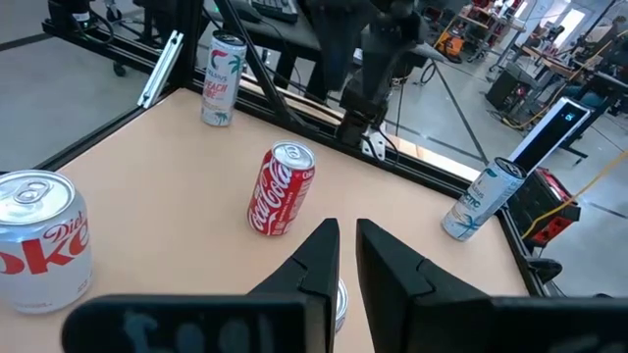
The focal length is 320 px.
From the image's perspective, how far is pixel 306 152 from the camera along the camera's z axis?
15.10 inches

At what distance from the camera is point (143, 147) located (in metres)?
0.482

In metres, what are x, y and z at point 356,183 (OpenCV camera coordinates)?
(0.072, 0.009, 0.600)

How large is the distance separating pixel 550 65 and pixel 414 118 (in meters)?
2.196

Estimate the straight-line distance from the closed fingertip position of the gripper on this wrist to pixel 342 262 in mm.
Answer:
353

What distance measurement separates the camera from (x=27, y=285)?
24.6 cm

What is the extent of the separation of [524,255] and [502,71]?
5.170 meters

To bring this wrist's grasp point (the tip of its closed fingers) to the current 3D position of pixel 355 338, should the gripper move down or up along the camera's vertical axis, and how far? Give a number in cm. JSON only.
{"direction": "down", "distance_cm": 16.7}

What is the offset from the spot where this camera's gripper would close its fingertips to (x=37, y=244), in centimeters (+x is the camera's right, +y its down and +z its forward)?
(-21.1, 2.8, 11.5)

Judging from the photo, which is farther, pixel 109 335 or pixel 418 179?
pixel 418 179

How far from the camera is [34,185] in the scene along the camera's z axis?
23.7 cm

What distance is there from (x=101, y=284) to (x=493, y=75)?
6224 mm

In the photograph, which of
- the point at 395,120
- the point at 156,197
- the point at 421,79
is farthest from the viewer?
the point at 421,79

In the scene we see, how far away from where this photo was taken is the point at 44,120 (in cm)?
161.7

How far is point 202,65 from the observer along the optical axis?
66.9cm

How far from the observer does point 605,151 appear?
4.578 m

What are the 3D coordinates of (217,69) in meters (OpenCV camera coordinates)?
(-0.164, -0.178, 0.512)

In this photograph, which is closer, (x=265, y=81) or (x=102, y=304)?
(x=102, y=304)

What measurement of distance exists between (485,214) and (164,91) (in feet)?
2.055

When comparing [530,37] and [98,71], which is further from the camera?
[530,37]

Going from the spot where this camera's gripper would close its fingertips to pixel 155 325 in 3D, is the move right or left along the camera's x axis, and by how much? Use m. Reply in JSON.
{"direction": "left", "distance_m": 0.028}

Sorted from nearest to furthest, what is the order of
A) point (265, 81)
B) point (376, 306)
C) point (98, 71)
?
1. point (376, 306)
2. point (265, 81)
3. point (98, 71)

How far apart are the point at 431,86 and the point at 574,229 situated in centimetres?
270.0

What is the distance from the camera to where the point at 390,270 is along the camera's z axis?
0.071m

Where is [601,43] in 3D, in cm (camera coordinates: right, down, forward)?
(322.3, -155.1, 360.4)

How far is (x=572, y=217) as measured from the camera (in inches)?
77.60

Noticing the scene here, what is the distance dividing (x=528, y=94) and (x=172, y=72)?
17.087 ft
